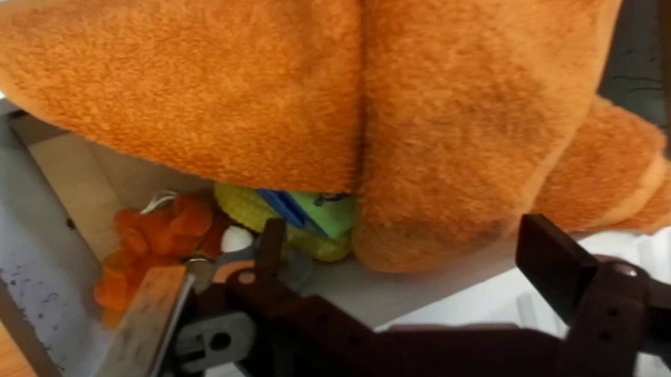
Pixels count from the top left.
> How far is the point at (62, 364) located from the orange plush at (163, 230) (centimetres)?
about 7.8 centimetres
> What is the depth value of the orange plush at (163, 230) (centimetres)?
about 24.1 centimetres
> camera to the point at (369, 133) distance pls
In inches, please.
about 6.0 inches
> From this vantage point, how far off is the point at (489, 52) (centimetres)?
about 13.8 centimetres
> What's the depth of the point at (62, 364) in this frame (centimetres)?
about 19.7 centimetres
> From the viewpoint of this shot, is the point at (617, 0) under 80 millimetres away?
no
